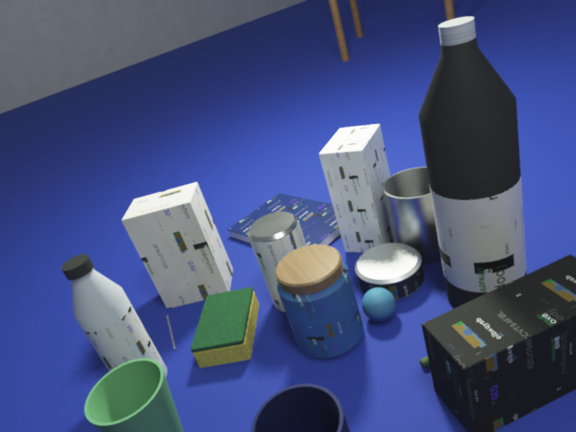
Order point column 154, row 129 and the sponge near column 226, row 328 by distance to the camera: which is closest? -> The sponge near column 226, row 328.
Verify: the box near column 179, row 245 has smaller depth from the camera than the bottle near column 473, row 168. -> No.
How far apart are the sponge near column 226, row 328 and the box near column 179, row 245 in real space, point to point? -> Approx. 14.6 centimeters.
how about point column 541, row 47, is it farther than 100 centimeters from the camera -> Yes.
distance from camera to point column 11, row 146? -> Approx. 219.8 centimeters.
